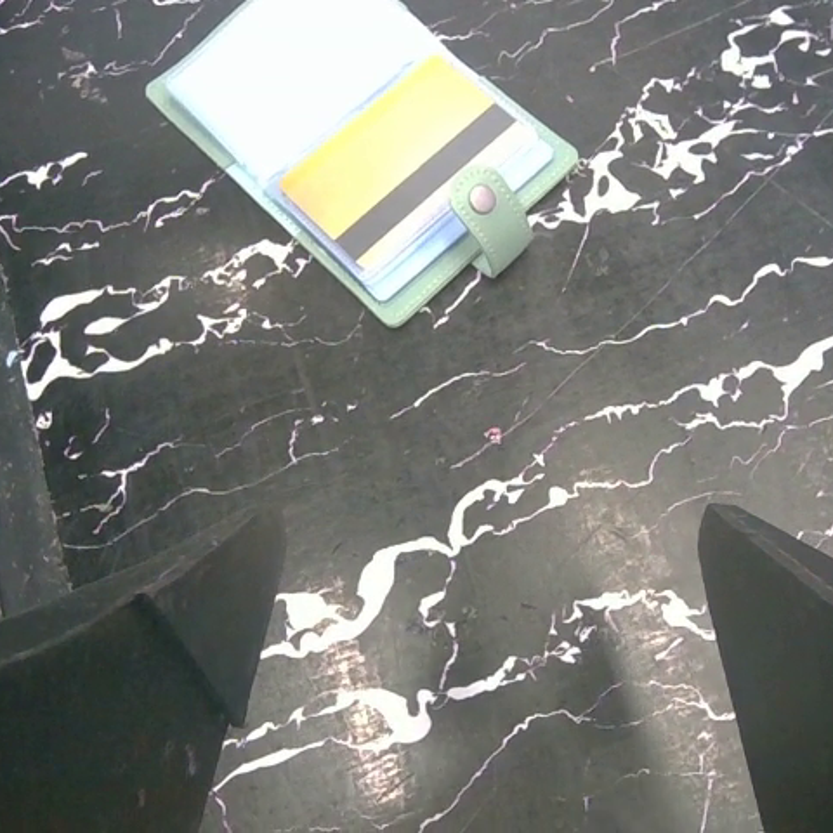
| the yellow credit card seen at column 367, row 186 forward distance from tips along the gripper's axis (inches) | 7.0 |
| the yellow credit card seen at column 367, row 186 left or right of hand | left |
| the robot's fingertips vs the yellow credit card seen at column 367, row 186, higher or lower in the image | lower |
